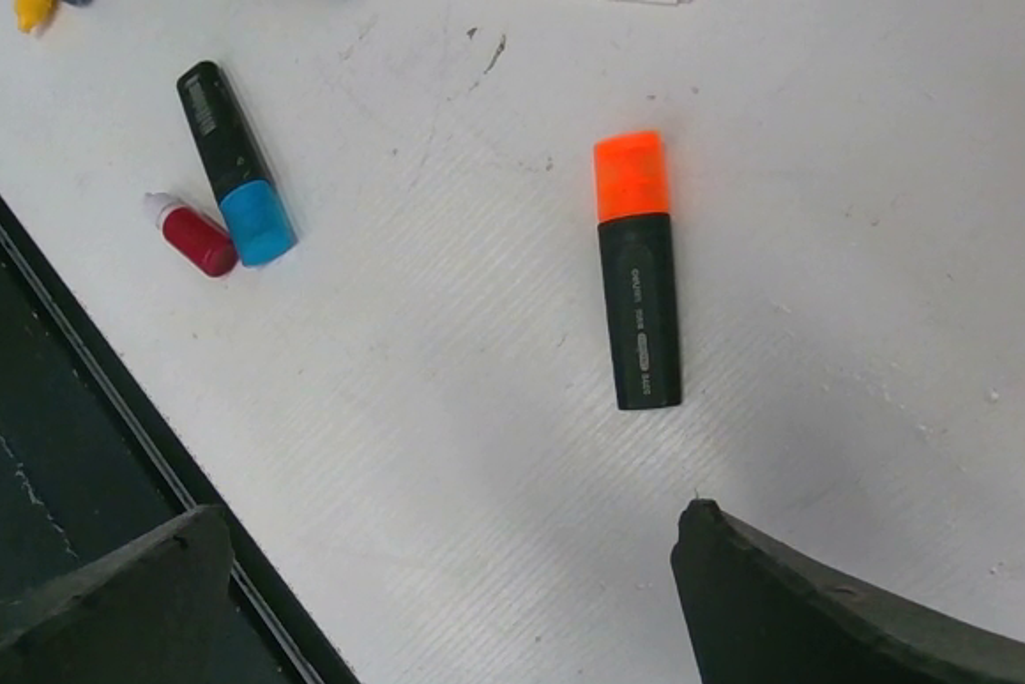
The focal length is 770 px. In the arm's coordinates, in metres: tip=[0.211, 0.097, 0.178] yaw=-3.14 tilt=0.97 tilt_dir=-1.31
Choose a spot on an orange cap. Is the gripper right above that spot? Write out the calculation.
Orange cap: pixel (630, 154)
Where the gripper would land: (601, 492)
Error right in the image ~ 0.015 m
Error up in the image ~ 0.129 m
Image right, in the arm's axes = (cos(yaw), sin(yaw)) = (cos(-3.14), sin(-3.14)) = (-1.000, -0.002)
Image up, in the arm's axes = (-sin(yaw), cos(yaw)) = (0.002, -1.000)
Move = error right * image right + error up * image up = 0.015 * (-1.000, -0.002) + 0.129 * (0.002, -1.000) = (-0.015, -0.129) m
New position = tip + move = (0.211, 0.097) + (-0.015, -0.129) = (0.196, -0.032) m
Length of the move = sqrt((-0.015)**2 + (-0.129)**2) = 0.130 m
Lined up (within 0.02 m)? 0.130 >= 0.02, so no
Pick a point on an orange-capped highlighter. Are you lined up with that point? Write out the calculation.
Orange-capped highlighter: pixel (635, 234)
Where the gripper would land: (601, 492)
Error right in the image ~ 0.017 m
Error up in the image ~ 0.098 m
Image right, in the arm's axes = (cos(yaw), sin(yaw)) = (cos(-3.14), sin(-3.14)) = (-1.000, -0.002)
Image up, in the arm's axes = (-sin(yaw), cos(yaw)) = (0.002, -1.000)
Move = error right * image right + error up * image up = 0.017 * (-1.000, -0.002) + 0.098 * (0.002, -1.000) = (-0.017, -0.098) m
New position = tip + move = (0.211, 0.097) + (-0.017, -0.098) = (0.194, -0.001) m
Length of the move = sqrt((-0.017)**2 + (-0.098)**2) = 0.099 m
Lined up (within 0.02 m)? 0.099 >= 0.02, so no
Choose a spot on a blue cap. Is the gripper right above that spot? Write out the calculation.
Blue cap: pixel (255, 216)
Where the gripper would land: (601, 492)
Error right in the image ~ -0.153 m
Error up in the image ~ 0.125 m
Image right, in the arm's axes = (cos(yaw), sin(yaw)) = (cos(-3.14), sin(-3.14)) = (-1.000, -0.002)
Image up, in the arm's axes = (-sin(yaw), cos(yaw)) = (0.002, -1.000)
Move = error right * image right + error up * image up = -0.153 * (-1.000, -0.002) + 0.125 * (0.002, -1.000) = (0.153, -0.125) m
New position = tip + move = (0.211, 0.097) + (0.153, -0.125) = (0.364, -0.028) m
Length of the move = sqrt(0.153**2 + (-0.125)**2) = 0.198 m
Lined up (within 0.02 m)? 0.198 >= 0.02, so no
